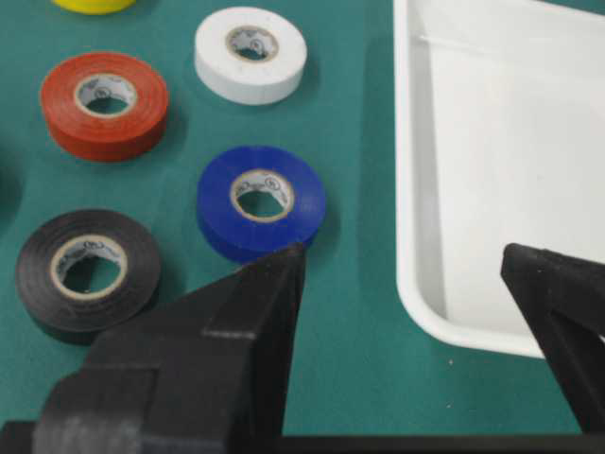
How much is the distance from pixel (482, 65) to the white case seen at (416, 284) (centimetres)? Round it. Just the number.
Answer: 24
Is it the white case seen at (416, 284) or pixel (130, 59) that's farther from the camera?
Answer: pixel (130, 59)
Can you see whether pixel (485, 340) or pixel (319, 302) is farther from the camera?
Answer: pixel (319, 302)
